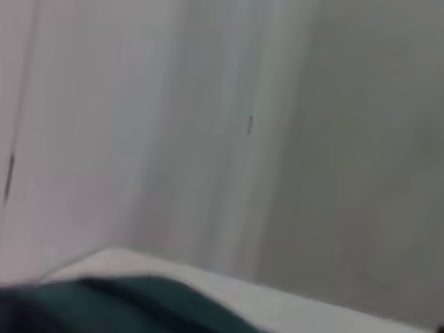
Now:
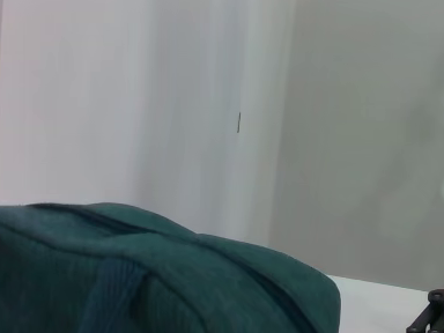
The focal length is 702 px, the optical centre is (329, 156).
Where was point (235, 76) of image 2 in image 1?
[250, 81]
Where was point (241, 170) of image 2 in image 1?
[245, 174]
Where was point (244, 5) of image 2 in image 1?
[267, 9]
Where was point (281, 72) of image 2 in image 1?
[294, 75]
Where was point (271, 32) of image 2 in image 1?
[288, 36]
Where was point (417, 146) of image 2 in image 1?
[423, 163]
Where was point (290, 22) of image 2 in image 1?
[308, 26]
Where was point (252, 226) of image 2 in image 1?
[250, 229]
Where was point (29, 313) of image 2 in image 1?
out of view
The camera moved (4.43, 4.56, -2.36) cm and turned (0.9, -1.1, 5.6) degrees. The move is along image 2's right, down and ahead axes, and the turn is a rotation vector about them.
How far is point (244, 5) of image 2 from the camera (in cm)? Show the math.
In image 1: (267, 9)
Lens distortion: small
Without the rotation = (267, 9) rotated by (-0.9, 1.1, -5.6) degrees = (267, 27)
Disparity in x = 267 - 244 = 23 px
Pixels from centre = 267 - 329 = -62 px
Depth = (focal length * move right - pixels from centre * move ahead) / disparity = (702 * 4.43 - (-62) * (-2.36)) / 23 = (3109.86 - 146.32) / 23 = 2963.54 / 23 = 128.8 cm
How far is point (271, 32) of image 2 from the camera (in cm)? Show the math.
In image 1: (288, 36)
Lens distortion: small
Without the rotation = (288, 36) rotated by (-0.9, 1.1, -5.6) degrees = (291, 51)
Disparity in x = 291 - 271 = 20 px
Pixels from centre = 291 - 329 = -38 px
Depth = (focal length * move right - pixels from centre * move ahead) / disparity = (702 * 4.43 - (-38) * (-2.36)) / 20 = (3109.86 - 89.68) / 20 = 3020.18 / 20 = 151.0 cm
